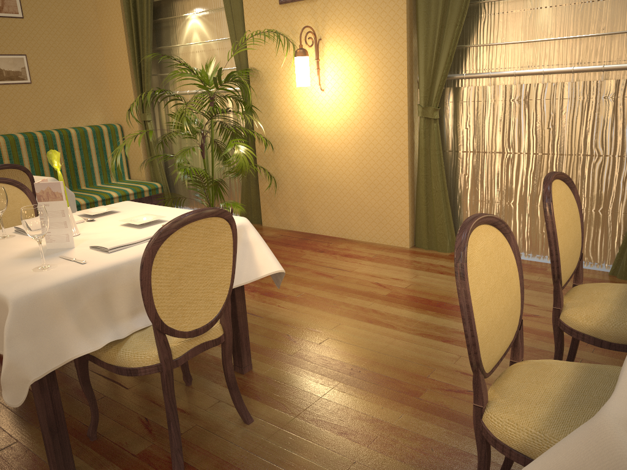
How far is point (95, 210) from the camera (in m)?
2.803
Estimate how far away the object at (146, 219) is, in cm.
255.6
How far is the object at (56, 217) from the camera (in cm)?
220.8
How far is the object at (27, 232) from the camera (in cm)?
259.4
